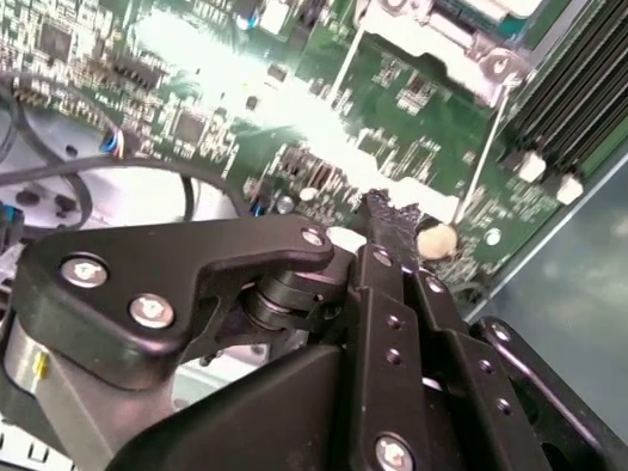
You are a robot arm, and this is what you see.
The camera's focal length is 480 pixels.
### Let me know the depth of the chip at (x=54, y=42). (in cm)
18.5cm

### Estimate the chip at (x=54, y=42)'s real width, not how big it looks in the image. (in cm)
1.2cm

